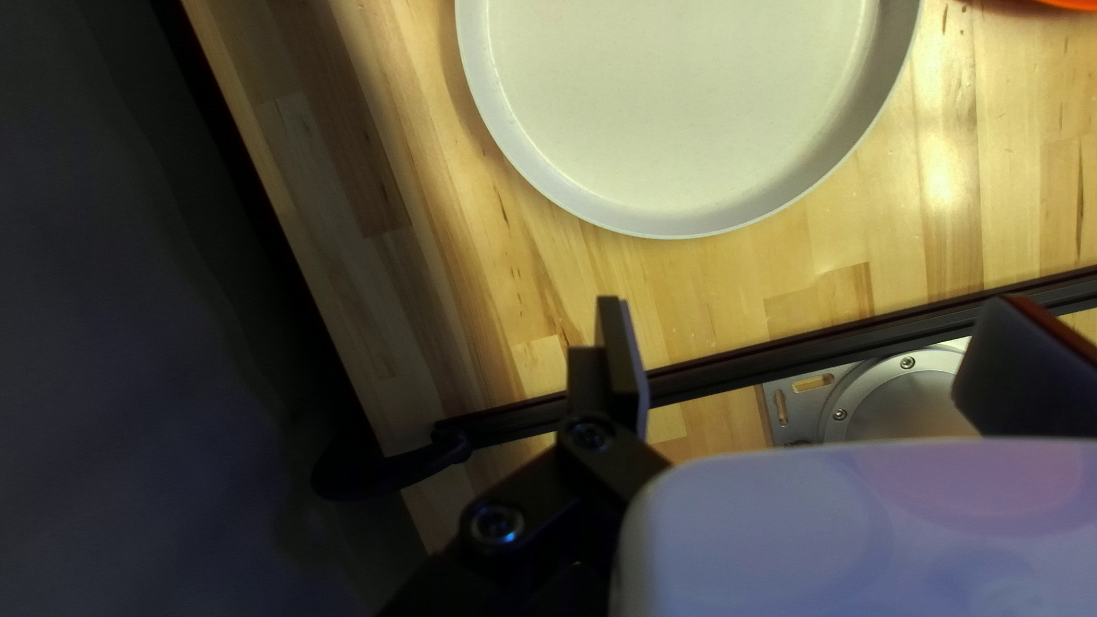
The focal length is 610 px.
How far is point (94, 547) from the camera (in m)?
0.333
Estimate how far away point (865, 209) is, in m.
0.385
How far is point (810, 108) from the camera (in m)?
0.360
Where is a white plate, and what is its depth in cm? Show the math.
Pixel: (687, 103)
Edges: (483, 119), (875, 119)
Span in pixels = 875 - 483 = 392 px
Real span: about 22.2 cm
Distance from the camera = focal length * real span / span in pixels = 610 * 22.2 / 392 = 34.5 cm
